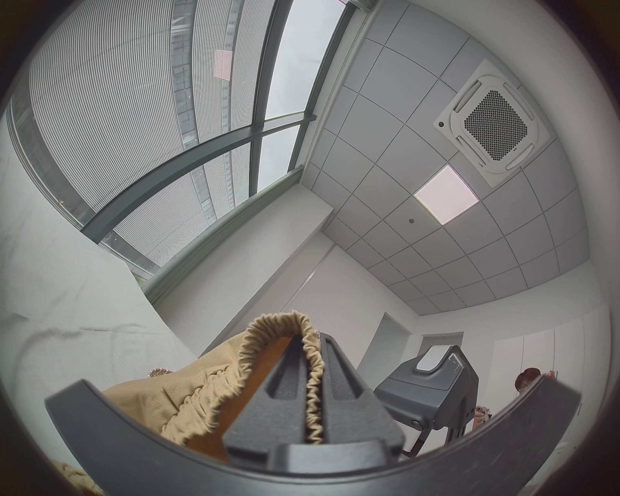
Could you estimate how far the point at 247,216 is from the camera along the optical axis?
2.123 metres

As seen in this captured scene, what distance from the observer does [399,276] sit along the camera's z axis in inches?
118.49

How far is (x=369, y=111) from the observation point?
1.476 m

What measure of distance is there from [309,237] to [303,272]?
73.2 cm

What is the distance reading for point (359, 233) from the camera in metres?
2.888

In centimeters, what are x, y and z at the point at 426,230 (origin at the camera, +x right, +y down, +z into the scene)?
(162.9, -24.8, 205.3)

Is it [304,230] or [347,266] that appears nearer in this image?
[304,230]

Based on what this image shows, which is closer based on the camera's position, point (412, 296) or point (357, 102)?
point (357, 102)

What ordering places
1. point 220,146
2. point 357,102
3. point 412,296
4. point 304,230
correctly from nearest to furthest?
point 220,146 < point 357,102 < point 304,230 < point 412,296

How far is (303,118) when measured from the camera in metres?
1.738

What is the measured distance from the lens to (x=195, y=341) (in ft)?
4.696

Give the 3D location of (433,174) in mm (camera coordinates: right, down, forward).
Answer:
(1398, -841, 1530)

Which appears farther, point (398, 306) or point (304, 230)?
point (398, 306)

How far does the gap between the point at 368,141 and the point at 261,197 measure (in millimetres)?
1514

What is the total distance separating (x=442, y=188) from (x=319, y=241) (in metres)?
2.306

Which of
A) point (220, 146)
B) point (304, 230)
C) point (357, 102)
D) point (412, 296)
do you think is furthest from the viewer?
point (412, 296)

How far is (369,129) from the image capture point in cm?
162.7

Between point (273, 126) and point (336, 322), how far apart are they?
3.030m

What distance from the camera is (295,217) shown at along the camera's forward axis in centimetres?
249.5

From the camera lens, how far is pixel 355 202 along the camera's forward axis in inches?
97.99

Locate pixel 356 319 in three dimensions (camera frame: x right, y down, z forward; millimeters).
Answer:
(865, 1341, 2962)

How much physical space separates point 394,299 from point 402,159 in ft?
9.646

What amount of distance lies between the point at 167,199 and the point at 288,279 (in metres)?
2.159
